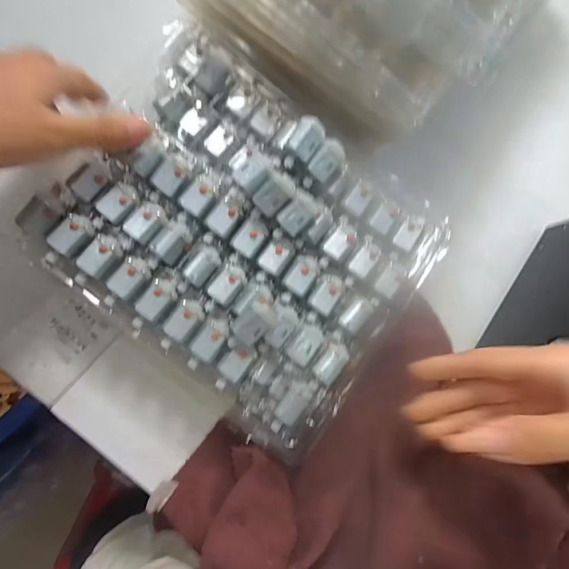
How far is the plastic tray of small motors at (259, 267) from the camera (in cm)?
26.6
